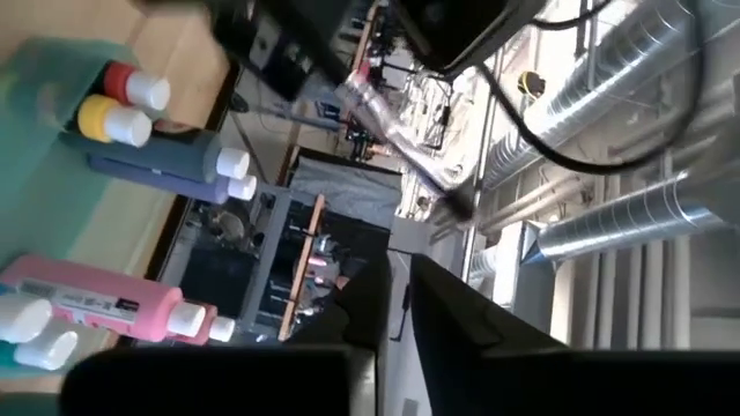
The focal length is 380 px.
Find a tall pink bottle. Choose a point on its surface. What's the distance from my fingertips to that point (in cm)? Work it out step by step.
Where the fingertips would meet: pixel (404, 269), depth ≈ 10.9 cm
Tall pink bottle: pixel (98, 298), depth ≈ 31.4 cm
Ahead = object depth - fingertip depth = 31.4 - 10.9 = 20.5 cm
Right of the fingertips ≈ -23.7 cm
Down from the fingertips ≈ 6.1 cm
Straight-line distance = √(ahead² + right² + down²) = √(20.5² + (-23.7)² + 6.1²) = 31.9 cm
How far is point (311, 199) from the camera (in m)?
3.44
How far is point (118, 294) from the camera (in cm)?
31.8
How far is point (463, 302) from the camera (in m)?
0.07
